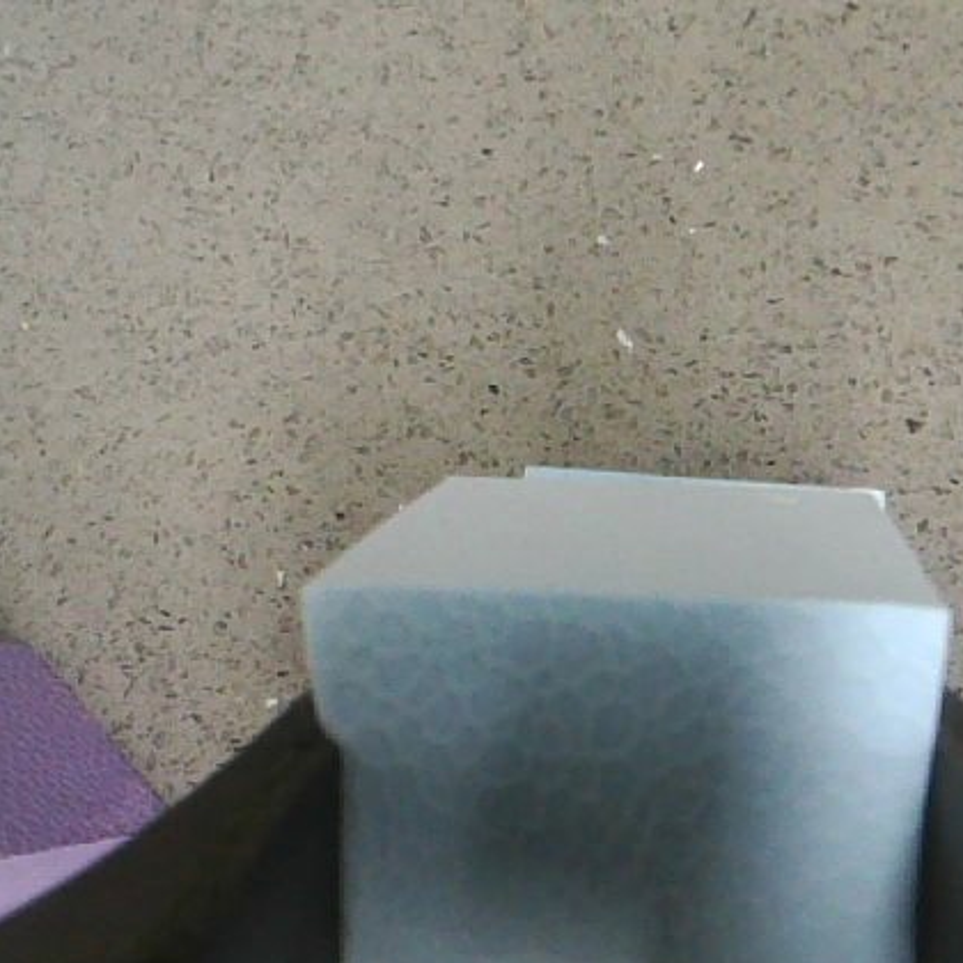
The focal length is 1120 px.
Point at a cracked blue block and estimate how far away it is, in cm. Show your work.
Pixel: (631, 709)
Edges: (347, 785), (925, 785)
Apparent size = 925 − 347 = 578 px
Actual size ≈ 5.1 cm
Depth = focal length × actual size / apparent size = 1120 × 5.1 / 578 = 9.9 cm
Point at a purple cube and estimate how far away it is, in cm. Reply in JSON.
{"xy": [10, 789], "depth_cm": 21.9}
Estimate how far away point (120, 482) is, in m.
0.274
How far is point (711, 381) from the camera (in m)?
0.248
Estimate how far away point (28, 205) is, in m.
0.295
